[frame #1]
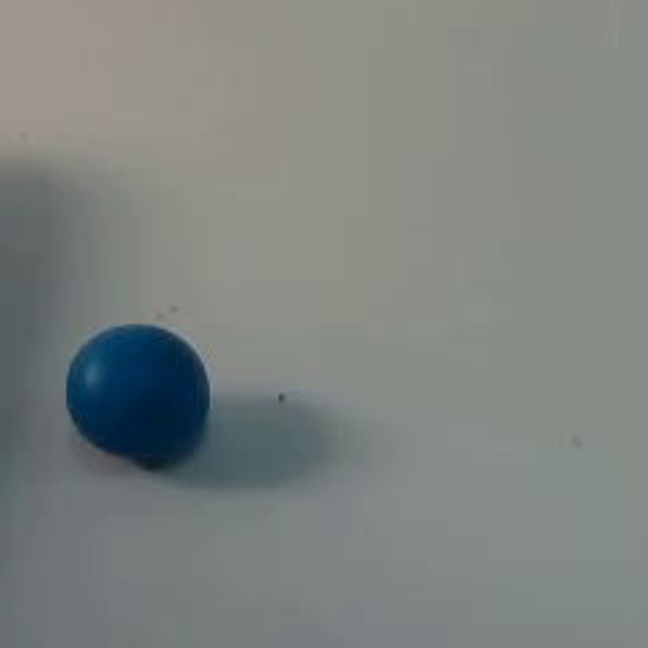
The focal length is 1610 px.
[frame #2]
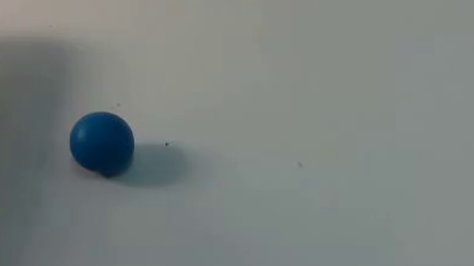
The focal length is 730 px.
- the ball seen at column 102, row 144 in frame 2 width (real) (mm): 43
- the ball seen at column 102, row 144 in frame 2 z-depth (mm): 490
